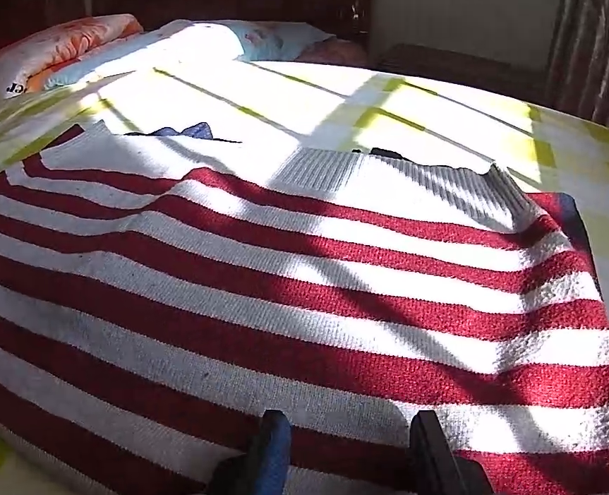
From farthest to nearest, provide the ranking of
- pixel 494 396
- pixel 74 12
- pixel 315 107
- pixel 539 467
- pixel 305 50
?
pixel 74 12
pixel 305 50
pixel 315 107
pixel 494 396
pixel 539 467

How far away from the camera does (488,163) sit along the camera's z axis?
299mm

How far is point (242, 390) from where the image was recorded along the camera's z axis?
138 mm

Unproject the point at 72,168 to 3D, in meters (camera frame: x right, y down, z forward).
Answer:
(-0.169, -0.061, 0.280)

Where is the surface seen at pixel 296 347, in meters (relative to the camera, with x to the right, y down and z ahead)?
(-0.003, 0.035, 0.149)

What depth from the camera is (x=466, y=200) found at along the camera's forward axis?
22.5 centimetres

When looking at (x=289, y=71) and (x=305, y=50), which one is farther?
(x=305, y=50)

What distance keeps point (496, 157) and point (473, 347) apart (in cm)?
21.2

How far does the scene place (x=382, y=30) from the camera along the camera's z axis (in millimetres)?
1582

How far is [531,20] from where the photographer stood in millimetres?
1288

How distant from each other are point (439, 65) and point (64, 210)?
1.451 metres

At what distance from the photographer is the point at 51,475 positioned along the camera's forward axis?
12.0cm

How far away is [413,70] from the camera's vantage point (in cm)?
136.6

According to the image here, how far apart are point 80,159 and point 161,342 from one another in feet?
0.673

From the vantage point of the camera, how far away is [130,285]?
17.1 centimetres

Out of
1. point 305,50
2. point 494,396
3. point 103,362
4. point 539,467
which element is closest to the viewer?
point 539,467

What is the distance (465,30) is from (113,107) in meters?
1.463

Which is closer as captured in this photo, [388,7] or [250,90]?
[250,90]

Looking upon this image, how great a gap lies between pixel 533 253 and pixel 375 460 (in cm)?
12.4

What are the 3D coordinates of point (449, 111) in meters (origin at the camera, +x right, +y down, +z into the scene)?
(0.133, -0.131, 0.380)

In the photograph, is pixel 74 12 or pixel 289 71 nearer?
pixel 289 71

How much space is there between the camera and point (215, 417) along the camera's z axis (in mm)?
131

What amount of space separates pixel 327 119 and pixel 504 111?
7.33 inches
